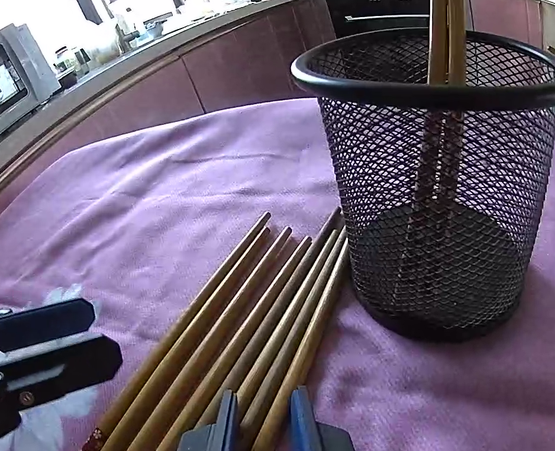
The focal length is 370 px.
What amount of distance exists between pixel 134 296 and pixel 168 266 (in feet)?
0.08

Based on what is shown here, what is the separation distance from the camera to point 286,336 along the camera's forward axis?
5.44 inches

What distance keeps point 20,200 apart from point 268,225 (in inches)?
14.86

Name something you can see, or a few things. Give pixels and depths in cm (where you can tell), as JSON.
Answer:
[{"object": "black wire-mesh cup", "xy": [436, 169]}, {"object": "pink-purple flowered cloth", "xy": [496, 406], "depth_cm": 9.4}]

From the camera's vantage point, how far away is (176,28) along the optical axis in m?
1.50

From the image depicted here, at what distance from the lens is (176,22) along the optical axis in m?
1.55

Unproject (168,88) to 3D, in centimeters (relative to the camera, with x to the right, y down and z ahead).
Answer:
(-28.1, -38.2, 90.3)

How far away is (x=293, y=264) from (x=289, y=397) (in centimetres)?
6.7

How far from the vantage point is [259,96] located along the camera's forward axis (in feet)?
4.50

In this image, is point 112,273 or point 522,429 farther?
point 112,273

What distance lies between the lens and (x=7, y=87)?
0.62 metres

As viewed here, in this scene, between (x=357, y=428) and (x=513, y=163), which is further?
(x=357, y=428)

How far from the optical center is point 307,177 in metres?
0.23

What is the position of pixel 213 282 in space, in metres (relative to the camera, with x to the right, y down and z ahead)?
(-0.031, 0.027, 0.172)

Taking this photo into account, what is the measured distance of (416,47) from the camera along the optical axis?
4.96 inches

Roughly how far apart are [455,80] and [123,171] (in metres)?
0.31

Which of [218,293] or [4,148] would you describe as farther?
[4,148]

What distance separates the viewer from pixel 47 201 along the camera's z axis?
14.11 inches
